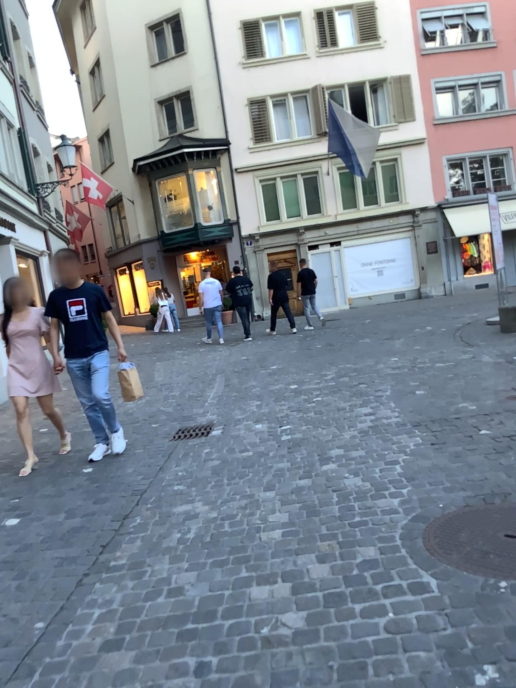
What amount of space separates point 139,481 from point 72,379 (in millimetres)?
1229

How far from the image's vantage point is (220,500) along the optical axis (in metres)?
3.48

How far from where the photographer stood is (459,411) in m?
4.43

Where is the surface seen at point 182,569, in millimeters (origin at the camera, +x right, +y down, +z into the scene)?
(-345, 1087, 2662)

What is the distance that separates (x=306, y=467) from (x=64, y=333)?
2.28 meters

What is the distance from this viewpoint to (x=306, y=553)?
2.60 metres

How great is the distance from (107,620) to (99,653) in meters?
0.22

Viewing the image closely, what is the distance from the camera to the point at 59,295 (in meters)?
4.68

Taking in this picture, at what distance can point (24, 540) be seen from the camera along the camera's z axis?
327 cm

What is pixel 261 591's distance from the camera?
7.73ft

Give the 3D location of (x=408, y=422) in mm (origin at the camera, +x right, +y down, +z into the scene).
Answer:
(1162, 654, 4375)

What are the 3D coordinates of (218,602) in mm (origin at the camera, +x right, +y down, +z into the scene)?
(-159, 1083, 2330)

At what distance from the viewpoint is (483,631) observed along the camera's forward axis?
1870 millimetres

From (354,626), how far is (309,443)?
2316mm

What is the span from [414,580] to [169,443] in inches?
121

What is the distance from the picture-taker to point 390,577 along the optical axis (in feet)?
7.47

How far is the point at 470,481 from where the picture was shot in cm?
312

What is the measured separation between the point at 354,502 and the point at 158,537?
1070 millimetres
